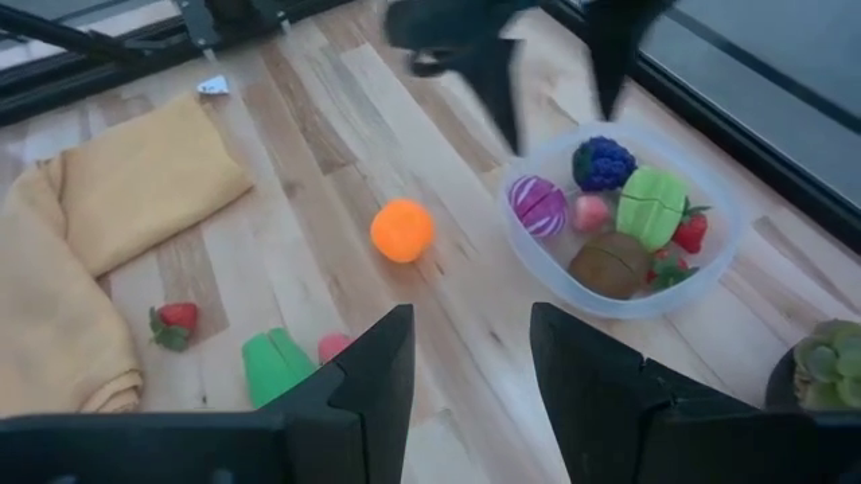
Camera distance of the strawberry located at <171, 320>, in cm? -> Maybe 34.7 centimeters.
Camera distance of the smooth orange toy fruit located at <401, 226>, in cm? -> Maybe 35.7 centimeters.
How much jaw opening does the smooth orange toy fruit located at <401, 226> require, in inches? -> Best guess: 2.0 inches.
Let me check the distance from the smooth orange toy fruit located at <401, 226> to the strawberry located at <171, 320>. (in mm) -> Roughly 198 millimeters in a straight line.
